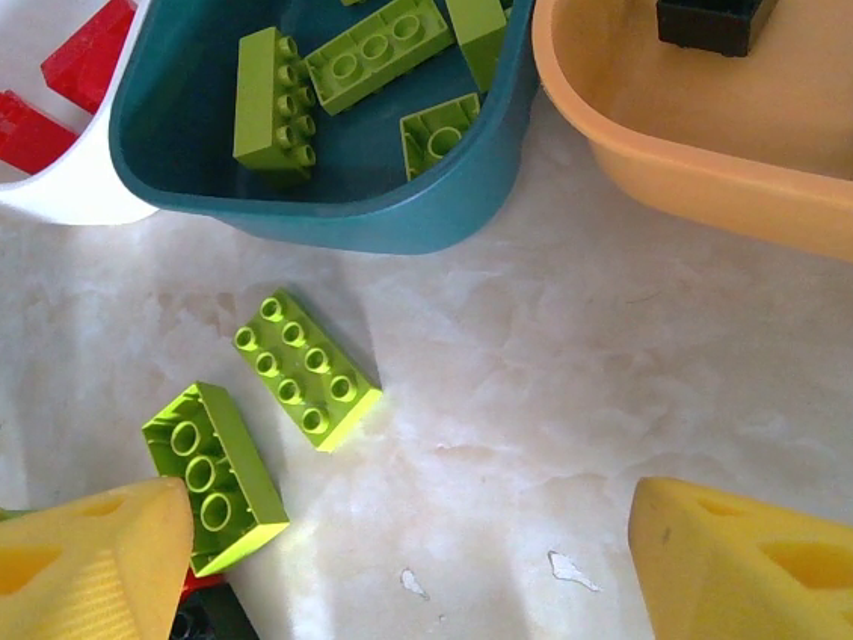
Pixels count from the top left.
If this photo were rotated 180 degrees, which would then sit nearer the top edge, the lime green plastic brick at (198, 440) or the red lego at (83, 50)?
the lime green plastic brick
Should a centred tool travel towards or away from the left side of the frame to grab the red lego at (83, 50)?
towards
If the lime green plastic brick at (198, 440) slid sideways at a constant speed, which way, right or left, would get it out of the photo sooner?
left
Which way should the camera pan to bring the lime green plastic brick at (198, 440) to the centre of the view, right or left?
left
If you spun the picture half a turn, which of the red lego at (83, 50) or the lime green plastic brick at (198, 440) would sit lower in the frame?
the red lego
